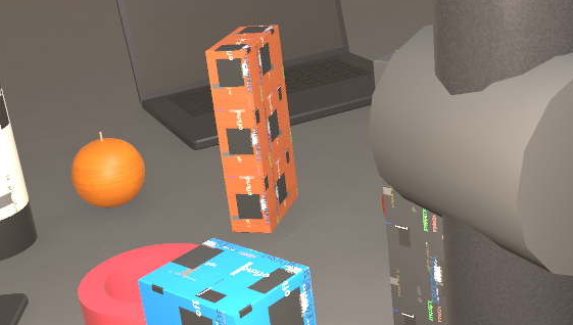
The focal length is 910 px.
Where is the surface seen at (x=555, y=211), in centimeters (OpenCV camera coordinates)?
(12.0, 2.2, 41.0)

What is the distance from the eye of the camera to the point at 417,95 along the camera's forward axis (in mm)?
458

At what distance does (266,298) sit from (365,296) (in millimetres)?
249

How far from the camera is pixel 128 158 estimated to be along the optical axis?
36.62 inches

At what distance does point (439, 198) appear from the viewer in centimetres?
45.6

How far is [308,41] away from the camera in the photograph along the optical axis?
1.365 m

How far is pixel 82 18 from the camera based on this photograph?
1.956 meters

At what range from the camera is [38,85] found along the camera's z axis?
1.472m

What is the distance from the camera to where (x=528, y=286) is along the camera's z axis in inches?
17.79

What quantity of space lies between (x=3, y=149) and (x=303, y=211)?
291mm

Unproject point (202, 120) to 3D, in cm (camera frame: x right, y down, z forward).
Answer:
(-10.7, -5.4, 116.2)

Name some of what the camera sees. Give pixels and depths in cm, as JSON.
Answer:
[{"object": "box", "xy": [253, 127], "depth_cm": 81.6}]

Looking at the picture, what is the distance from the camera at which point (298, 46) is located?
4.460 ft
